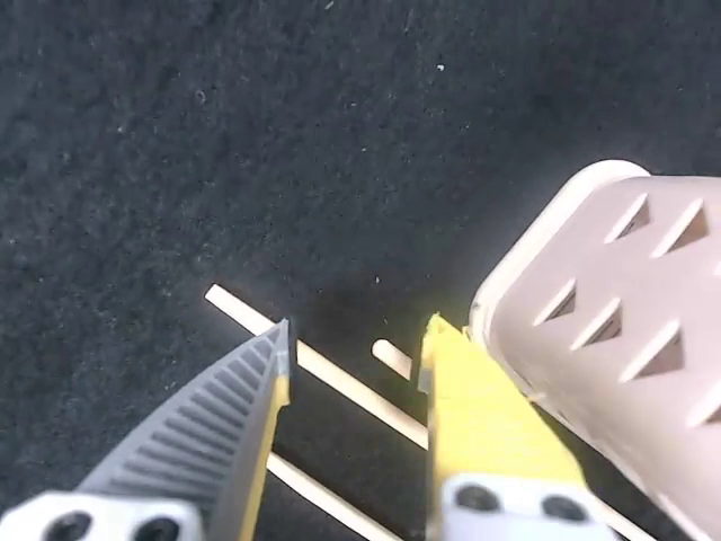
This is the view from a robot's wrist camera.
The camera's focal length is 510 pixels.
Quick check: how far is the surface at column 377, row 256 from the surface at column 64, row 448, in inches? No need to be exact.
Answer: 4 inches
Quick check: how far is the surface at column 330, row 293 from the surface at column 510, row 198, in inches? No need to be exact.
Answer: 2 inches
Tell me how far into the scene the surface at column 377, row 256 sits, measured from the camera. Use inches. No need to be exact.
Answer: 6 inches
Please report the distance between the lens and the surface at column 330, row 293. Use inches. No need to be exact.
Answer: 6 inches
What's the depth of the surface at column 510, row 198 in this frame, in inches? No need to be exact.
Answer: 6 inches
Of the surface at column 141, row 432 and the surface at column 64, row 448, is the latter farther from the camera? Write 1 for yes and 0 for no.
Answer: 1
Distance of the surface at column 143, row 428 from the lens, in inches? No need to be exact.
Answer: 4 inches
